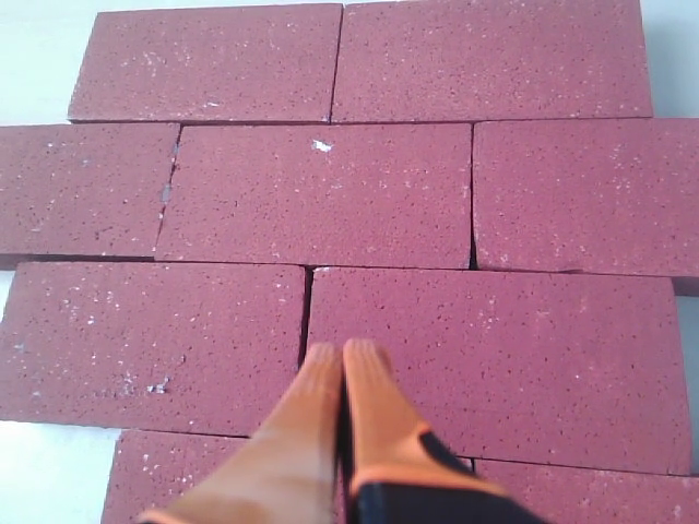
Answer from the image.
Test item: indicate whether the brick seen at (528, 366) is located left or right of the gripper.
a: right
b: left
-> a: right
Distance, please: fingertips to the propped dark-red paver seen at (186, 348).
a: 11.7 in
b: 5.8 in
-> a: 11.7 in
